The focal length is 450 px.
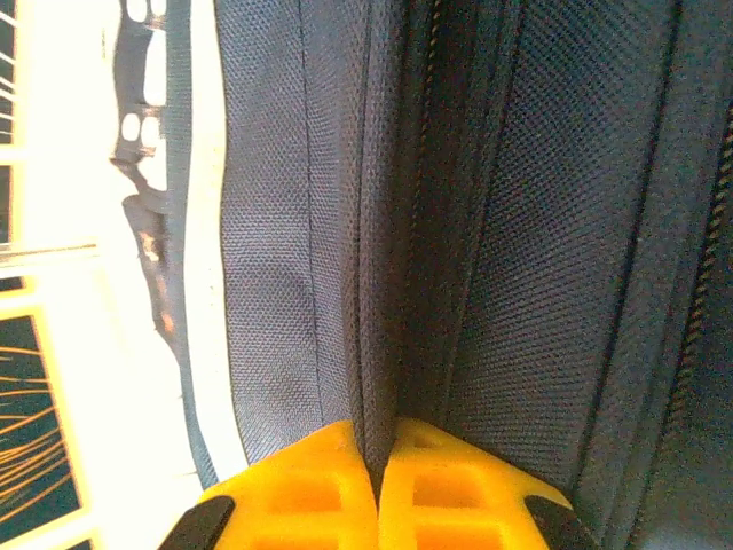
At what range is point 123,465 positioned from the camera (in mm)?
690

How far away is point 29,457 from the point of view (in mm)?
639

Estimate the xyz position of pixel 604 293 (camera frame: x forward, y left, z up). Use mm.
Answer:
(62, -33, -2)

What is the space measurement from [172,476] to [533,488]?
738 mm

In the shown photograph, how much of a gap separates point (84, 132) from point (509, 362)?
603 millimetres

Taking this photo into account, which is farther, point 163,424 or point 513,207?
point 163,424

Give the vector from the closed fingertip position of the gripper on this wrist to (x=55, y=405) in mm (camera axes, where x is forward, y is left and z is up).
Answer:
(585, 472, -155)

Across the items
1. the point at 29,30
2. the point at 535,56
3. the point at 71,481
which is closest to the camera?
the point at 535,56

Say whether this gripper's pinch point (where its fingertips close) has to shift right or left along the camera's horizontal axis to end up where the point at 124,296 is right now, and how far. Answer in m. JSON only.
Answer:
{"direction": "left", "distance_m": 0.372}

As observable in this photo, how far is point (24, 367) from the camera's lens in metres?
0.676

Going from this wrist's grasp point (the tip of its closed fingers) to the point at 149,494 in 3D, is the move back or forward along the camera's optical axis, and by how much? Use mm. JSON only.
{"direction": "forward", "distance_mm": 600}

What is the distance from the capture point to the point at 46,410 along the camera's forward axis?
2.198ft

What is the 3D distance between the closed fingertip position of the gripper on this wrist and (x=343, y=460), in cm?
2.3

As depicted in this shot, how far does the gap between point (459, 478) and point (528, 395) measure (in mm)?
17

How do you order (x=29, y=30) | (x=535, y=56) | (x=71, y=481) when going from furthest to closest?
(x=71, y=481) > (x=29, y=30) > (x=535, y=56)

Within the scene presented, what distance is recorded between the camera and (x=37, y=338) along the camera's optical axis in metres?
0.698

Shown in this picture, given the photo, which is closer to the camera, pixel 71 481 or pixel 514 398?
pixel 514 398

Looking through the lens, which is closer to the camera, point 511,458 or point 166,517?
point 511,458

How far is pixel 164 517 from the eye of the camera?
691 mm

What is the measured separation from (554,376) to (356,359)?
30mm

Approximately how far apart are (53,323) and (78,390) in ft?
0.380

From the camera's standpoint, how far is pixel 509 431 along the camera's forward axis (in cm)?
7.5

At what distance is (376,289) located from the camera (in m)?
0.066

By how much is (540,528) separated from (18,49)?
541 mm

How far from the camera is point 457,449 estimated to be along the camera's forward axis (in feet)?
0.249

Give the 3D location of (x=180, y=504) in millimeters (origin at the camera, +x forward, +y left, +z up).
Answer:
(677, 280, -339)

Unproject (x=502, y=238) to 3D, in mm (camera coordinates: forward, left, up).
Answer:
(69, -21, 6)
